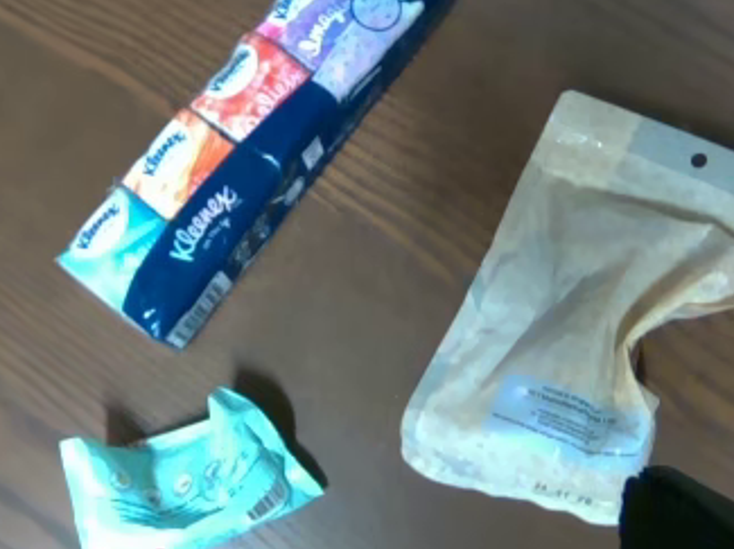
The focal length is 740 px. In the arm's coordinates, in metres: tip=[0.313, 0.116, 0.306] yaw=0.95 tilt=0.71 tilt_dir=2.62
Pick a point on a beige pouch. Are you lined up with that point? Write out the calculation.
Beige pouch: at (658, 231)
Where the gripper would land if lowered straight down: (314, 444)
Error right in the picture: about 0.175 m
Error up in the picture: about 0.106 m
Picture right, in the arm's axes = (cos(yaw), sin(yaw)) = (cos(0.95), sin(0.95)) = (0.582, 0.813)
Picture up, in the arm's axes = (-sin(yaw), cos(yaw)) = (-0.813, 0.582)
Move = error right * picture right + error up * picture up = 0.175 * (0.582, 0.813) + 0.106 * (-0.813, 0.582) = (0.016, 0.204) m
Goal = tip + move = (0.313, 0.116) + (0.016, 0.204) = (0.329, 0.320) m
Distance to move = sqrt(0.016^2 + 0.204^2) = 0.205 m
Lined up (within 0.02 m)? 0.205 >= 0.02, so no
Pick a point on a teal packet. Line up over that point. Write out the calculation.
Teal packet: at (177, 491)
Where the gripper would land if lowered straight down: (314, 444)
Error right in the picture: about -0.070 m
Error up in the picture: about -0.024 m
Picture right, in the arm's axes = (cos(yaw), sin(yaw)) = (cos(0.95), sin(0.95)) = (0.582, 0.813)
Picture up, in the arm's axes = (-sin(yaw), cos(yaw)) = (-0.813, 0.582)
Move = error right * picture right + error up * picture up = -0.070 * (0.582, 0.813) + (-0.024) * (-0.813, 0.582) = (-0.021, -0.071) m
Goal = tip + move = (0.313, 0.116) + (-0.021, -0.071) = (0.292, 0.045) m
Distance to move = sqrt((-0.021)^2 + (-0.071)^2) = 0.074 m
Already lined up (within 0.02 m)? 0.074 >= 0.02, so no
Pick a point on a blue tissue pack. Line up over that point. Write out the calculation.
Blue tissue pack: at (312, 68)
Where the gripper would land if lowered straight down: (314, 444)
Error right in the picture: about 0.002 m
Error up in the picture: about 0.192 m
Picture right, in the arm's axes = (cos(yaw), sin(yaw)) = (cos(0.95), sin(0.95)) = (0.582, 0.813)
Picture up, in the arm's axes = (-sin(yaw), cos(yaw)) = (-0.813, 0.582)
Move = error right * picture right + error up * picture up = 0.002 * (0.582, 0.813) + 0.192 * (-0.813, 0.582) = (-0.155, 0.113) m
Goal = tip + move = (0.313, 0.116) + (-0.155, 0.113) = (0.158, 0.229) m
Distance to move = sqrt((-0.155)^2 + 0.113^2) = 0.192 m
Already lined up (within 0.02 m)? 0.192 >= 0.02, so no
